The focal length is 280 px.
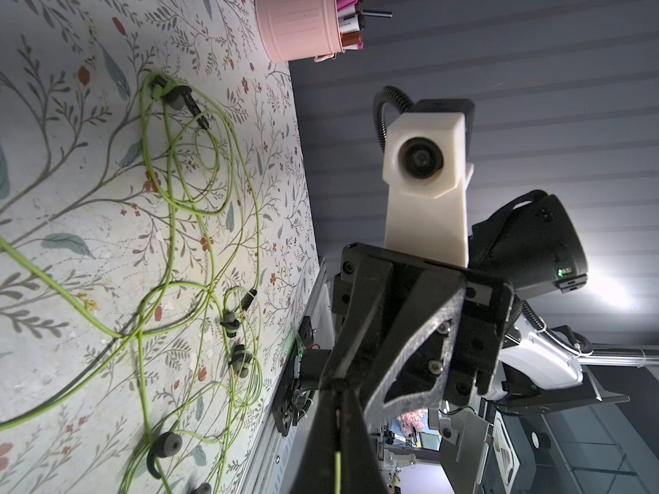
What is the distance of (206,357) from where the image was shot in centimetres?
27.1

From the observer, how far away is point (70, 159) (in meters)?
0.160

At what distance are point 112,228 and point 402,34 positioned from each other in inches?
22.65

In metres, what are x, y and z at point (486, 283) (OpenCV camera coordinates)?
(0.080, 0.018, 0.141)

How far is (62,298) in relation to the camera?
155mm

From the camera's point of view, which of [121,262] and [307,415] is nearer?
[121,262]

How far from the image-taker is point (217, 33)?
305 mm

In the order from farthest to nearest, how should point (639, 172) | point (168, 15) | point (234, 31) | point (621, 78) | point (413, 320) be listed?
point (639, 172), point (621, 78), point (234, 31), point (168, 15), point (413, 320)

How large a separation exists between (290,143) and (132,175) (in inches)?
14.14

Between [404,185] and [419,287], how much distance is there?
4.7cm

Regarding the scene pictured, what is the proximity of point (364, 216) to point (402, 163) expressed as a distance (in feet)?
1.842

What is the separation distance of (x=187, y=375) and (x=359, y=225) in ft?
1.711

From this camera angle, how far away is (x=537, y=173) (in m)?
0.588

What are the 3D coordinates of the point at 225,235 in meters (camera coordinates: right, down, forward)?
(-0.113, -0.012, 0.309)

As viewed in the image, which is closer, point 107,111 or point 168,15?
point 107,111

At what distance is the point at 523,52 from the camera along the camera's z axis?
1.672 ft

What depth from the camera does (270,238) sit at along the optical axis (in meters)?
0.428

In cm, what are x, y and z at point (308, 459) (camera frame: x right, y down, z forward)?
(-0.5, 4.7, 6.7)

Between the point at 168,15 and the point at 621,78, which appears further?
the point at 621,78

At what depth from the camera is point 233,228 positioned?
326 millimetres

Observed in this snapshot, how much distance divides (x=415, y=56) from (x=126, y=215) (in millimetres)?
566

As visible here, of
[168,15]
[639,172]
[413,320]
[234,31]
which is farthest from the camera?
[639,172]

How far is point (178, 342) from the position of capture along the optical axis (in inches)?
9.29
